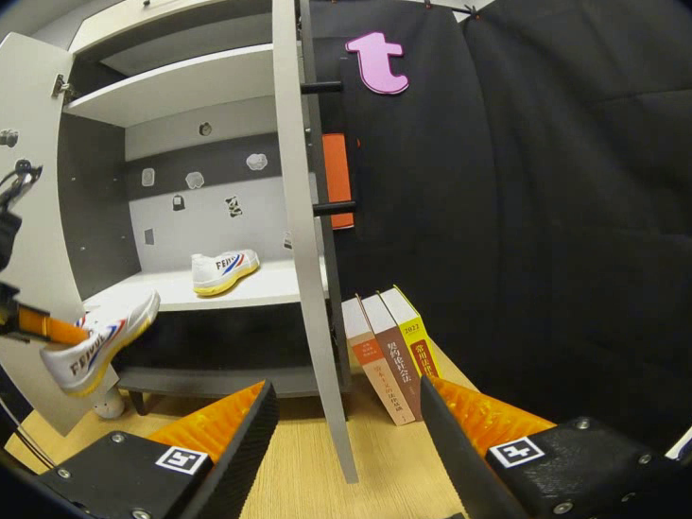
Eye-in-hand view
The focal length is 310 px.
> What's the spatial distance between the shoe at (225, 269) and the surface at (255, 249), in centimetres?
24.1
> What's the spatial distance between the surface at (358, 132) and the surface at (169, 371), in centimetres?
86.0
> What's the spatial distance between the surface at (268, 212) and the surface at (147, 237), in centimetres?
34.0
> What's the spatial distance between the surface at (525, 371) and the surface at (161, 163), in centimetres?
141.0
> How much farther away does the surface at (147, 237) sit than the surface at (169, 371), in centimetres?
12.1
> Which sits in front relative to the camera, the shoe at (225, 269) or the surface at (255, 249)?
shoe at (225, 269)
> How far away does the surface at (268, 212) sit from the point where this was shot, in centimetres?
71.5
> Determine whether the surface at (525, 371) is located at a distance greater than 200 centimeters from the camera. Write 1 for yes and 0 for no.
0
